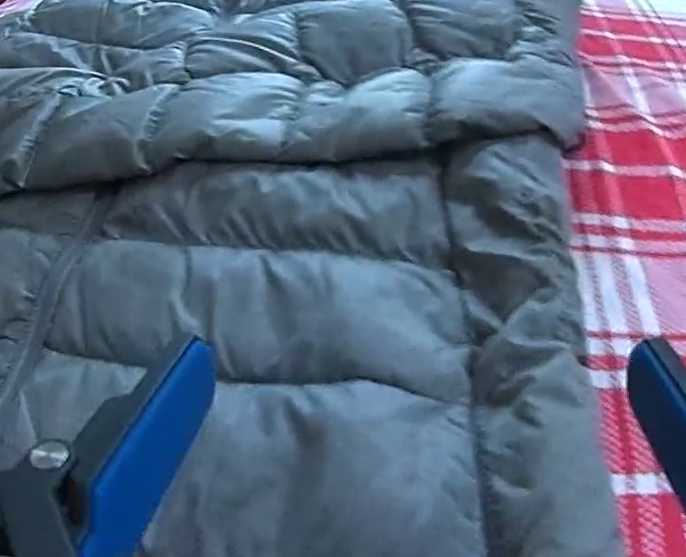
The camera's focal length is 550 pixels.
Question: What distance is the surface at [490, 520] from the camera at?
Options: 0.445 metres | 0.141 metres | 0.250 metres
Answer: 0.141 metres

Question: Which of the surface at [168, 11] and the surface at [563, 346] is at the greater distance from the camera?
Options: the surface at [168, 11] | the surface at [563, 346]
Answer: the surface at [168, 11]

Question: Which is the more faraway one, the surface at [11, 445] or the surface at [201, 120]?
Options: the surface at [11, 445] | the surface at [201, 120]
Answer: the surface at [201, 120]

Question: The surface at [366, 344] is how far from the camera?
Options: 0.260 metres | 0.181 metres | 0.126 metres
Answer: 0.181 metres

